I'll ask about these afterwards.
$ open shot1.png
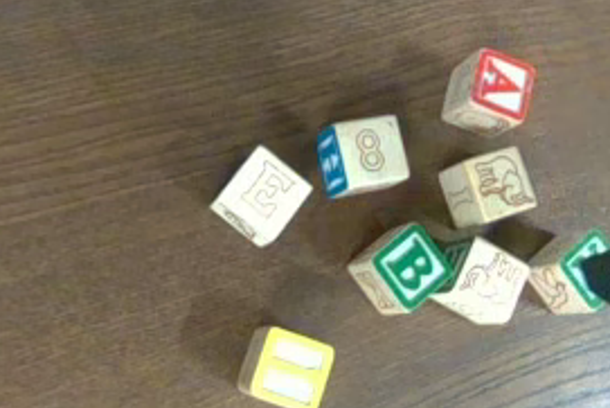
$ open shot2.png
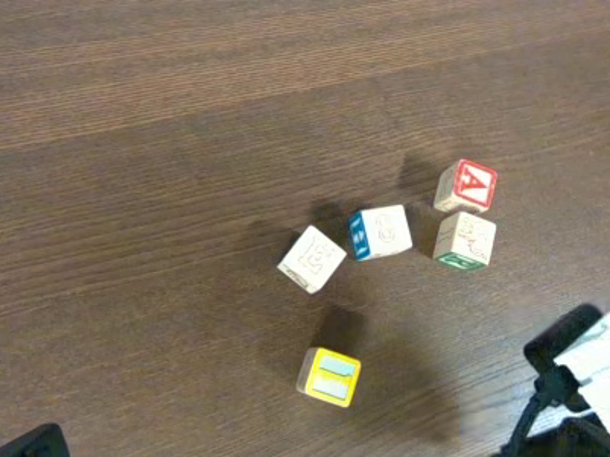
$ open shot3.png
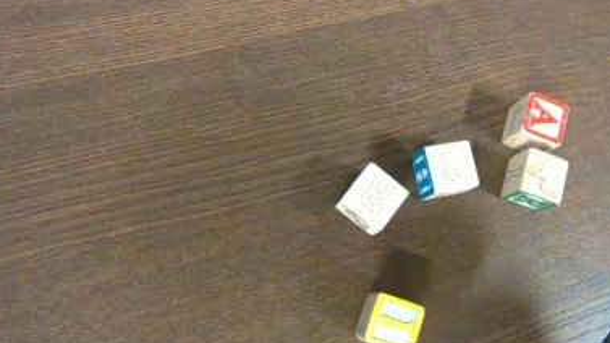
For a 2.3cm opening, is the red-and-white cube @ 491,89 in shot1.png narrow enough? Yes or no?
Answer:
no
